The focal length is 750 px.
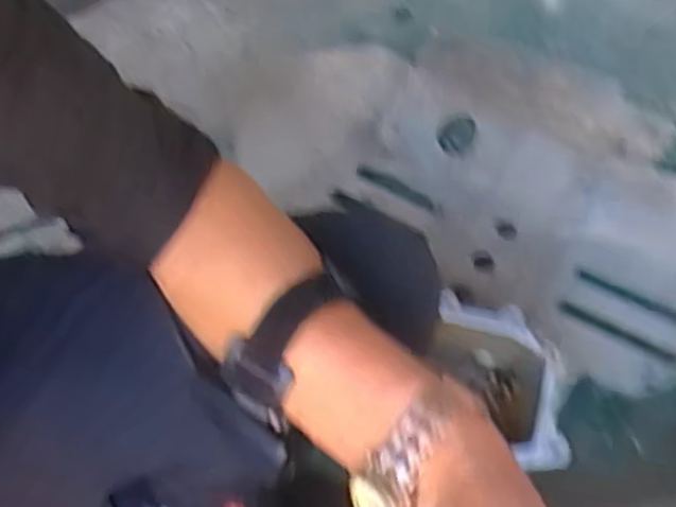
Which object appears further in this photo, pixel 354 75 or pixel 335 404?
pixel 354 75

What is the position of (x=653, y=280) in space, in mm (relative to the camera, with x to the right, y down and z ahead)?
(377, 32, 881)

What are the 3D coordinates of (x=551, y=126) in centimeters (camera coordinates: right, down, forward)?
(28.4, -16.9, 99.0)

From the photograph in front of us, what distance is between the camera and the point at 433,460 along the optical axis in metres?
0.310

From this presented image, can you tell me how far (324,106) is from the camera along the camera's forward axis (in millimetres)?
1071

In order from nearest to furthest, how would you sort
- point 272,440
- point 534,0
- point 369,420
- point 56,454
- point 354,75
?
point 369,420
point 272,440
point 56,454
point 354,75
point 534,0

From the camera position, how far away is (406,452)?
32.0 centimetres

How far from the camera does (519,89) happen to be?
0.993 m

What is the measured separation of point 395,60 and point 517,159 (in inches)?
8.34

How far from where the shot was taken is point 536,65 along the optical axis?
102.1cm

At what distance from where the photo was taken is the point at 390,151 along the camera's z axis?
41.25 inches

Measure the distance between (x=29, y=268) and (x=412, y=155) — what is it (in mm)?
632

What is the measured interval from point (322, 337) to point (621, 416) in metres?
0.570

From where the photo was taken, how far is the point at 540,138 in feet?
3.259

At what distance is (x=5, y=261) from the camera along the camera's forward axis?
51.0cm

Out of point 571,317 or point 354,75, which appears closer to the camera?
point 571,317

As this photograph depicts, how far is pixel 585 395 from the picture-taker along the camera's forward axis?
82.0 cm

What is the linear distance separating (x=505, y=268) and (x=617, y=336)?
0.496 feet

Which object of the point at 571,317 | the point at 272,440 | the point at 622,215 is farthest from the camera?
the point at 622,215

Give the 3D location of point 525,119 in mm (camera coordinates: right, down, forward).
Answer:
(251, -180, 996)

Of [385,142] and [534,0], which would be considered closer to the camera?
[385,142]

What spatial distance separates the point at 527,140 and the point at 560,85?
0.275 ft

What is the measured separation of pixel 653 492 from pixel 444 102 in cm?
56.7
